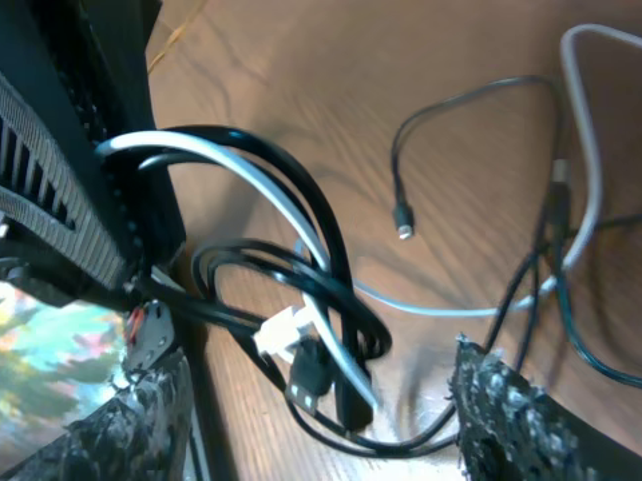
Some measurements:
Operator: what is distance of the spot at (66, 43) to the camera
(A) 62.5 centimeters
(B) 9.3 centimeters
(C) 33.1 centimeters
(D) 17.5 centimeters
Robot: (B) 9.3 centimeters
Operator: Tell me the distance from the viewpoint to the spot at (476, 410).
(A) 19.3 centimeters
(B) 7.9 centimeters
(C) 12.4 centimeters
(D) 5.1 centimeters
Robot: (B) 7.9 centimeters
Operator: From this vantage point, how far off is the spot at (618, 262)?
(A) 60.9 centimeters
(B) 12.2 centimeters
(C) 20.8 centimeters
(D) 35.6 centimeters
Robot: (C) 20.8 centimeters
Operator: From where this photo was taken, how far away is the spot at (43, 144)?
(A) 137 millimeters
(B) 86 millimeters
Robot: (B) 86 millimeters
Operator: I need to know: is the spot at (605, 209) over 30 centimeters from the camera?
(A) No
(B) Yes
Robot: (A) No
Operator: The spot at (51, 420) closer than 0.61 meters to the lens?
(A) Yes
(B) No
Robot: (B) No
